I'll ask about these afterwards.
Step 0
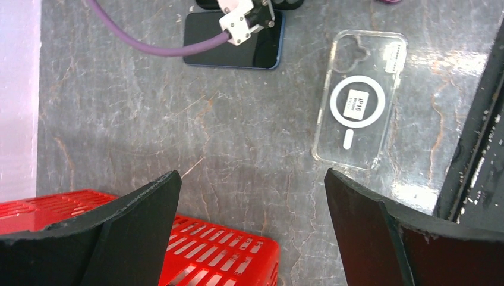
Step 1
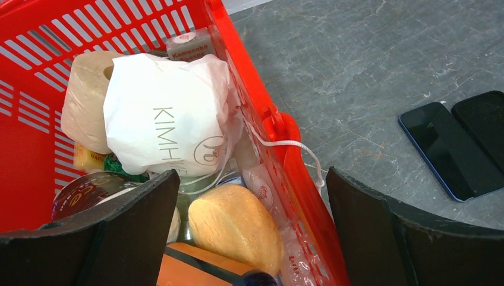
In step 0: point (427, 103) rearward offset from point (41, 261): 212 mm.
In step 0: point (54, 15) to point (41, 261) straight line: 600 mm.
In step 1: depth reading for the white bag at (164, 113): 227 mm.
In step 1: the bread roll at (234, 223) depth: 219 mm.
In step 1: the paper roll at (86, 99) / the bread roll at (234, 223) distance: 247 mm.
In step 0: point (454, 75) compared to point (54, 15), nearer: Point (454, 75).
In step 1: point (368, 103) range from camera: 422 mm.
